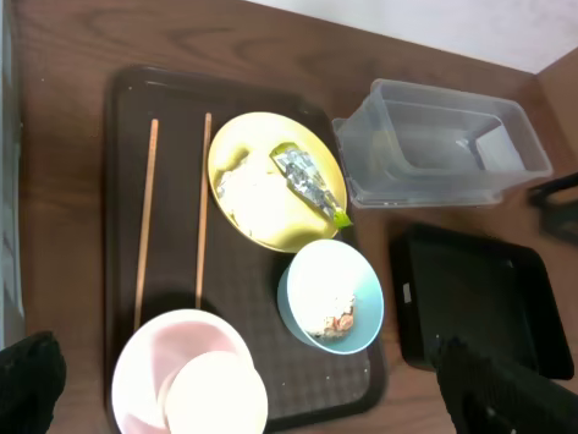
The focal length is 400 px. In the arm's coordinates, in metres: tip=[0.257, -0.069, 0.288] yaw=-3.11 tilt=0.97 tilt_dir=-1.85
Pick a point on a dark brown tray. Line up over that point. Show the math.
Dark brown tray: pixel (325, 386)
Where the gripper would land: (113, 387)
Offset right in the image ≈ 0.223 m
Offset up in the image ≈ 0.007 m
Image right, in the arm's axes = (cos(yaw), sin(yaw)) = (cos(-3.11), sin(-3.11)) = (-1.000, -0.032)
Image up, in the arm's axes = (-sin(yaw), cos(yaw)) = (0.032, -1.000)
Move = offset right · image right + offset up · image up = 0.223 · (-1.000, -0.032) + 0.007 · (0.032, -1.000) = (-0.223, -0.014) m
Target = tip + move = (0.257, -0.069) + (-0.223, -0.014) = (0.034, -0.083) m
Length of the move = √((-0.223)² + (-0.014)²) = 0.223 m
Lined up already (within 0.02 m)? 0.223 ≥ 0.02, so no
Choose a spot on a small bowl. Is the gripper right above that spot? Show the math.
Small bowl: pixel (328, 267)
Where the gripper would land: (113, 387)
Offset right in the image ≈ 0.223 m
Offset up in the image ≈ 0.133 m
Image right, in the arm's axes = (cos(yaw), sin(yaw)) = (cos(-3.11), sin(-3.11)) = (-1.000, -0.032)
Image up, in the arm's axes = (-sin(yaw), cos(yaw)) = (0.032, -1.000)
Move = offset right · image right + offset up · image up = 0.223 · (-1.000, -0.032) + 0.133 · (0.032, -1.000) = (-0.219, -0.140) m
Target = tip + move = (0.257, -0.069) + (-0.219, -0.140) = (0.038, -0.209) m
Length of the move = √((-0.219)² + (-0.140)²) = 0.260 m
Lined up (within 0.02 m)? 0.260 ≥ 0.02, so no
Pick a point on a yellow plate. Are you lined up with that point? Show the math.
Yellow plate: pixel (292, 225)
Where the gripper would land: (113, 387)
Offset right in the image ≈ 0.185 m
Offset up in the image ≈ 0.183 m
Image right, in the arm's axes = (cos(yaw), sin(yaw)) = (cos(-3.11), sin(-3.11)) = (-1.000, -0.032)
Image up, in the arm's axes = (-sin(yaw), cos(yaw)) = (0.032, -1.000)
Move = offset right · image right + offset up · image up = 0.185 · (-1.000, -0.032) + 0.183 · (0.032, -1.000) = (-0.179, -0.189) m
Target = tip + move = (0.257, -0.069) + (-0.179, -0.189) = (0.078, -0.258) m
Length of the move = √((-0.179)² + (-0.189)²) = 0.260 m
Lined up (within 0.02 m)? 0.260 ≥ 0.02, so no
